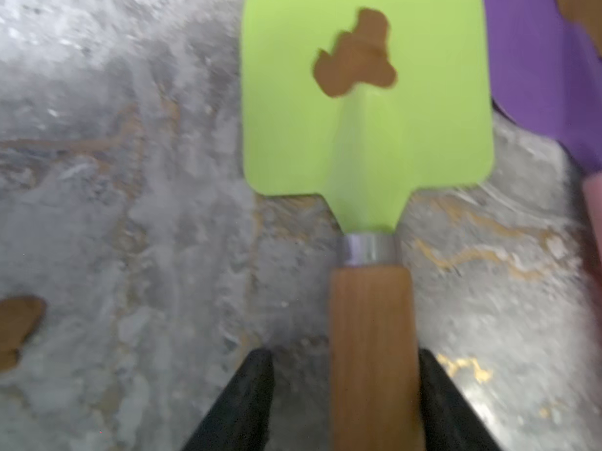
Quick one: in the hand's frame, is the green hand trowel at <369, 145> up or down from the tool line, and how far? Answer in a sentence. The gripper's vertical error to the green hand trowel at <369, 145>, expressed in its own frame, is 2.2 in up.
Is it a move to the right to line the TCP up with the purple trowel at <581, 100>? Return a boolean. true
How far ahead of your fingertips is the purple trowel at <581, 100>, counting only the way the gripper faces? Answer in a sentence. The approach-axis offset between the TCP and the purple trowel at <581, 100> is 1.6 in.
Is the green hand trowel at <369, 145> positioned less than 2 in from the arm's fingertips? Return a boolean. false
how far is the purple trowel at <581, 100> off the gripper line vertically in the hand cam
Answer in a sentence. The TCP, moving up or down in the tool frame to center on the purple trowel at <581, 100>, needs to go 2.5 in up.
